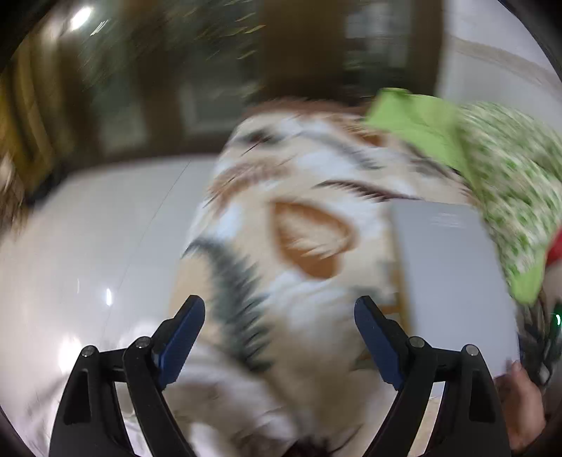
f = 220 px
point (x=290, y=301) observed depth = 25.4 cm
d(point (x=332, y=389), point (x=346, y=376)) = 2.2 cm
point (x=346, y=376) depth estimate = 19.7 cm
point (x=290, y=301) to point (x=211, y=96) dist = 120.1 cm
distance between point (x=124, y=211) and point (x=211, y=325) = 120.5 cm
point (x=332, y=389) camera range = 19.0 cm
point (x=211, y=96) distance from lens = 98.7 cm
